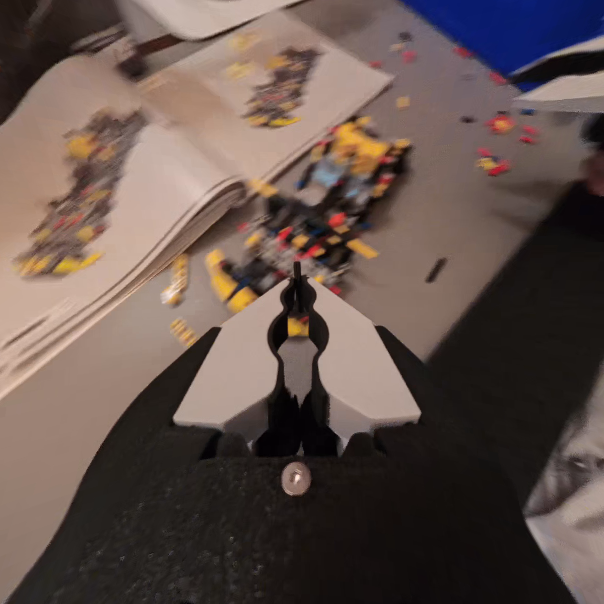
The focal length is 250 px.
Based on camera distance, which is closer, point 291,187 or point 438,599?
point 438,599

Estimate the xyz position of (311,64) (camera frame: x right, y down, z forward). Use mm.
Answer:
(12, -301, 321)

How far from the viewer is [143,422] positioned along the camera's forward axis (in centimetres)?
6.3

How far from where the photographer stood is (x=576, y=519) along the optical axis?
0.571ft

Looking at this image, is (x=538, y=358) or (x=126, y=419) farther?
(x=538, y=358)

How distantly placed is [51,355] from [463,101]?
52.4 cm

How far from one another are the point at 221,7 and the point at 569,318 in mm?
540

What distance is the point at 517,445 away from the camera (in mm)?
180

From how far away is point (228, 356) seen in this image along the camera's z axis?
82mm

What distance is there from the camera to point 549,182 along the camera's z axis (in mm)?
304

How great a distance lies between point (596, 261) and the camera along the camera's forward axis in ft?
0.796

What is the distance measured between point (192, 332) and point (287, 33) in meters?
0.407

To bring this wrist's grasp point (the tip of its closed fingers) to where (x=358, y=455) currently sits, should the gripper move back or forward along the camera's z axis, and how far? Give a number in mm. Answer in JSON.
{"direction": "back", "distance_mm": 96}

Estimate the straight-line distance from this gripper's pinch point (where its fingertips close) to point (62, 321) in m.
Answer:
0.194

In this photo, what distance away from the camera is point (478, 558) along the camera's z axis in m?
0.040

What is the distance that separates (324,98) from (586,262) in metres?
0.327

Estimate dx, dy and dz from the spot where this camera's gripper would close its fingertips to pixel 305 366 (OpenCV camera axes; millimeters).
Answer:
(3, 68, 56)

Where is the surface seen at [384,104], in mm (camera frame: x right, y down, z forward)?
(103, -246, 316)

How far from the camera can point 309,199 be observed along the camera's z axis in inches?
9.09

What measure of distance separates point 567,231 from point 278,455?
0.348 m

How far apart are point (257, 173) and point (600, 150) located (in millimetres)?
306

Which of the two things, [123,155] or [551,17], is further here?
[551,17]

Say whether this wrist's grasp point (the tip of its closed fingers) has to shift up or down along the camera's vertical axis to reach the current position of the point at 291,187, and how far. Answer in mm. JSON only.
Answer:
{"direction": "up", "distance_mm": 105}

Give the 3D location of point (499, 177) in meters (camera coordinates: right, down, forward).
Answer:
(0.232, -0.146, 0.298)

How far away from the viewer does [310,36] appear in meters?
0.339

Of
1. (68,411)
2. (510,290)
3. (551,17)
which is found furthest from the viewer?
(551,17)

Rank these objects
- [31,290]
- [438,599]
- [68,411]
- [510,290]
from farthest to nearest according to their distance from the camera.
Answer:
[510,290], [31,290], [68,411], [438,599]
